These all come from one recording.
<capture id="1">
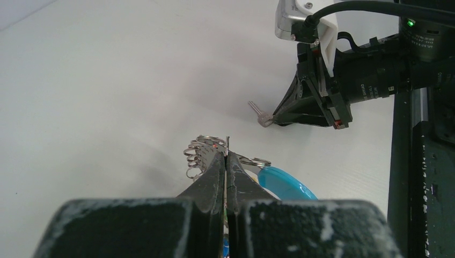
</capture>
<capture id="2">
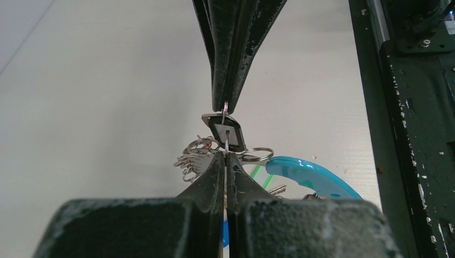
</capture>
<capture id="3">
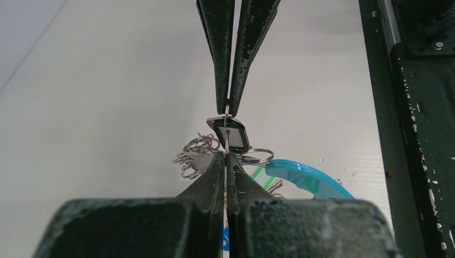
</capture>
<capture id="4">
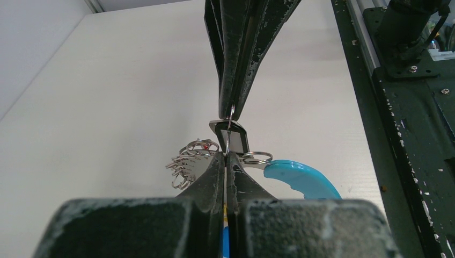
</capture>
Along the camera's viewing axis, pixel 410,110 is 32.8 centimeters out.
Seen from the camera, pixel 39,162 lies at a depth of 40.8 centimeters.
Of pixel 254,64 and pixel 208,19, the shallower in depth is pixel 254,64.
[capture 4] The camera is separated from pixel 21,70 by 53.8 centimeters.
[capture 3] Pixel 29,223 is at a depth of 33.1 centimeters.
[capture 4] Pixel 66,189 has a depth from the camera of 36.6 centimeters.
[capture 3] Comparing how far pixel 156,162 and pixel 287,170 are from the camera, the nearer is pixel 287,170.
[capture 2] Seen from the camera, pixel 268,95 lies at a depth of 35.0 centimeters.
